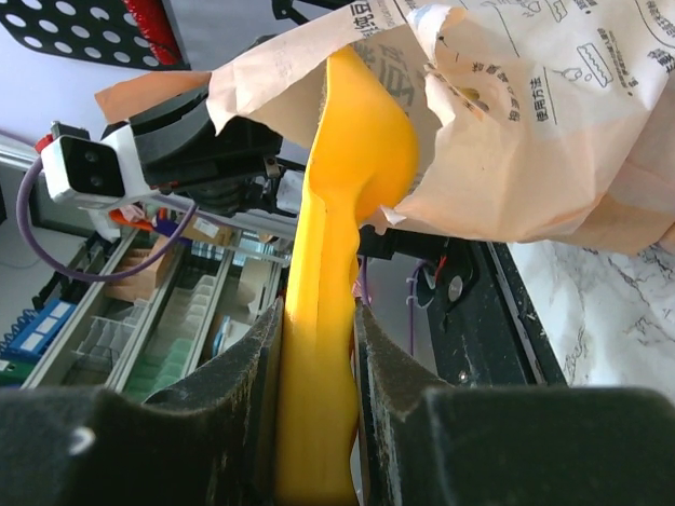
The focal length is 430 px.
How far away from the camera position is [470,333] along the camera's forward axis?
0.435 metres

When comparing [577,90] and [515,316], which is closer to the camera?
[577,90]

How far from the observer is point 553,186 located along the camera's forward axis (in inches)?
6.31

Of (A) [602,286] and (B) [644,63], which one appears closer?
(B) [644,63]

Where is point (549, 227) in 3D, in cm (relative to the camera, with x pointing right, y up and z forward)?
(8.4, 1.0, 16.7)

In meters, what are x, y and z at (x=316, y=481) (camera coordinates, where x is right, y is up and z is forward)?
(-0.005, -0.053, 0.097)

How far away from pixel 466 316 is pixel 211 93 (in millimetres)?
341

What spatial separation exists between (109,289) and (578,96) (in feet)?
8.892

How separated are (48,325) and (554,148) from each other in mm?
2500

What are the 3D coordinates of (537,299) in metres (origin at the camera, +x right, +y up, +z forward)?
(0.165, -0.039, 0.349)

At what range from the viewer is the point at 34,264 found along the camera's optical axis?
8.768ft

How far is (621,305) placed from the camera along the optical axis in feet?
0.872

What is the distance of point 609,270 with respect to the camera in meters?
0.283

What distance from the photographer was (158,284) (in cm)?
247.8

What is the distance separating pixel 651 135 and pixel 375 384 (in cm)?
17.0

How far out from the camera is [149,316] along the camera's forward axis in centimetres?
233.1

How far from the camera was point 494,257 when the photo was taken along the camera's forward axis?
434mm

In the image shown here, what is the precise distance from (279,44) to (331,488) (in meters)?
0.225

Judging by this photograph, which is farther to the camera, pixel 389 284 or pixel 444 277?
pixel 389 284

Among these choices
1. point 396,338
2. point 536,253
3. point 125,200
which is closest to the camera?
point 125,200

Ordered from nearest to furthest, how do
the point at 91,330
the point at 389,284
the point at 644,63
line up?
the point at 644,63 < the point at 389,284 < the point at 91,330

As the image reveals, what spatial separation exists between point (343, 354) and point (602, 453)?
91mm

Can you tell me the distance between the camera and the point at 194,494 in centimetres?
5.7
